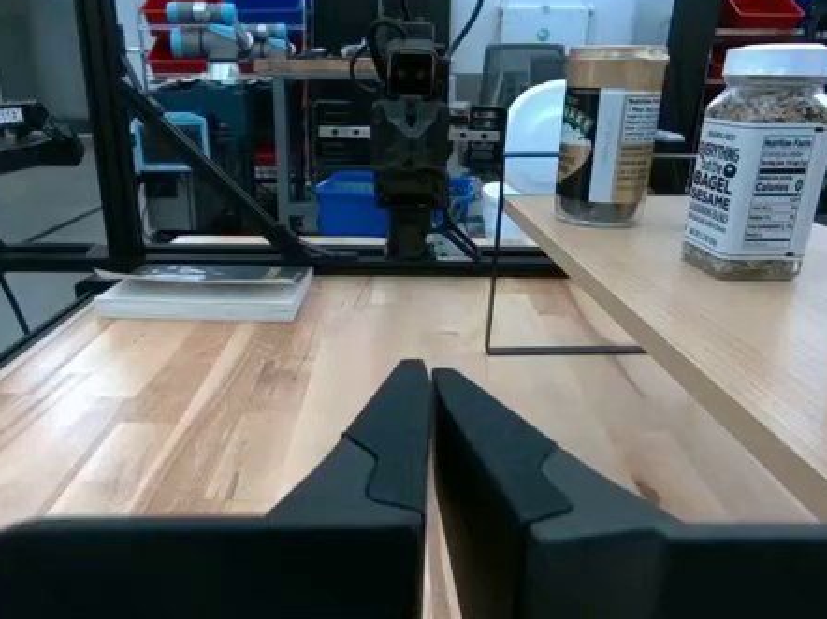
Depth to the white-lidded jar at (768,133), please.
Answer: The camera sees the white-lidded jar at (768,133) at a depth of 26.8 cm.
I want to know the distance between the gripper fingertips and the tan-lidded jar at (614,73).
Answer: Right now, the tan-lidded jar at (614,73) is 32.4 cm from the gripper tips.
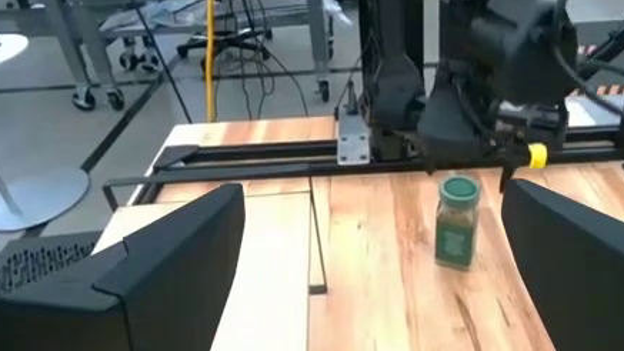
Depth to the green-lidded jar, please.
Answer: The camera sees the green-lidded jar at a depth of 51.5 cm.
